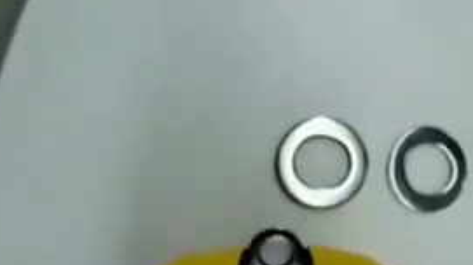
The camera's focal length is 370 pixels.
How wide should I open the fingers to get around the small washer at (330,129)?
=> Around 0.035 meters across.
